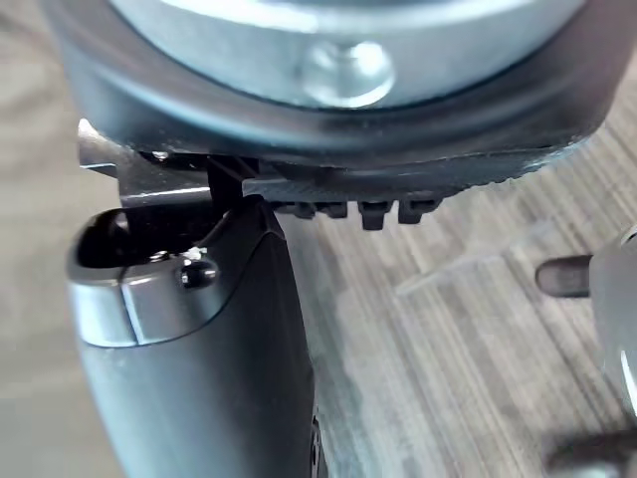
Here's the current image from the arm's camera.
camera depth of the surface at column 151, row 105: 2 in
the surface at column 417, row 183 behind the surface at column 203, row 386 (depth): 1 in
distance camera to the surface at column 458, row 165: 3 in
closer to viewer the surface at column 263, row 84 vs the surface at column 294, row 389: the surface at column 263, row 84
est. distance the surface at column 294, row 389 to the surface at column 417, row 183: 2 in
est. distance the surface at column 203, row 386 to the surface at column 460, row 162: 3 in
